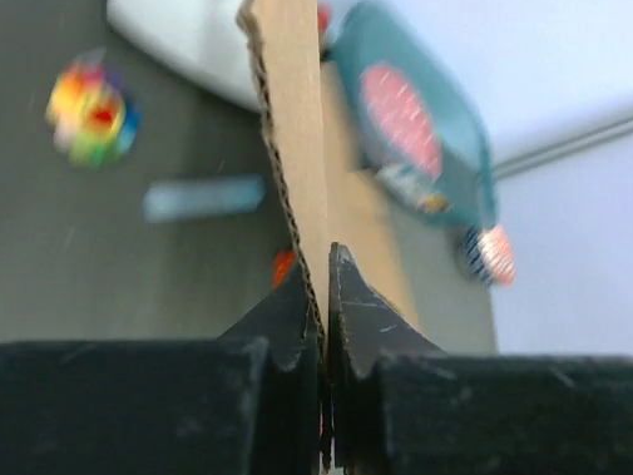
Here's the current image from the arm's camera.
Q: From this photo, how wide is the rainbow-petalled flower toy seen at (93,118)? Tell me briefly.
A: Close to 6.4 centimeters.
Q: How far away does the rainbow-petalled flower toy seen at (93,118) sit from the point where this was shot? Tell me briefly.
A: Looks like 36.6 centimeters.
